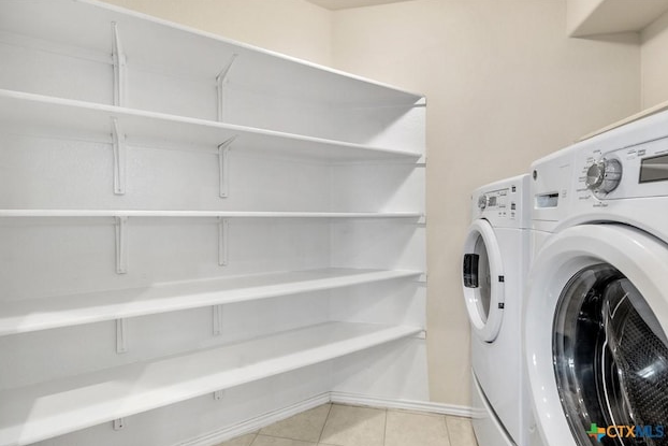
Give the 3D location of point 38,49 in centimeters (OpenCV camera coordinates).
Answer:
(-111, -65, 129)

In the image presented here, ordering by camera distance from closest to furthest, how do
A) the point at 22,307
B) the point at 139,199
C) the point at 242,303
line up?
the point at 22,307 < the point at 139,199 < the point at 242,303

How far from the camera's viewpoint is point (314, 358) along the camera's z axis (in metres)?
1.61

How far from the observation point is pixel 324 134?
206cm

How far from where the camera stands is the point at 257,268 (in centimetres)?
186

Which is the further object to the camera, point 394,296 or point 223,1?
point 394,296

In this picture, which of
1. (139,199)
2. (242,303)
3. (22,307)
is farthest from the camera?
(242,303)

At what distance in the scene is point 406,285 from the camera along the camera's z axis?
2.04 meters

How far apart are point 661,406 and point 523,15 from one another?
198 centimetres

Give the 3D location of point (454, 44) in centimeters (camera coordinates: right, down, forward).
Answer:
(69, -102, 196)

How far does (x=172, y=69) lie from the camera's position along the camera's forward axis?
1.54 metres

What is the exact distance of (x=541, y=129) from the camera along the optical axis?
1.87 metres

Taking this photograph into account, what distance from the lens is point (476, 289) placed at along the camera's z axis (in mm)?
1667

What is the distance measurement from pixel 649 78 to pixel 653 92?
0.09m

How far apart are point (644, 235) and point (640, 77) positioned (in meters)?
1.84

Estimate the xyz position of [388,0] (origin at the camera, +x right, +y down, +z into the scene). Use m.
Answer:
(0.32, -1.30, 2.02)

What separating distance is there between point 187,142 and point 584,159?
152cm

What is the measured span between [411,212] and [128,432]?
1.75 m

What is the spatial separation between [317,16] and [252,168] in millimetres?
1020

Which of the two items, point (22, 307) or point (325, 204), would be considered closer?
point (22, 307)

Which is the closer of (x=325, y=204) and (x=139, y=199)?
(x=139, y=199)

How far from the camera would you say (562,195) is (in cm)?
79

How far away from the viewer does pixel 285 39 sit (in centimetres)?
194
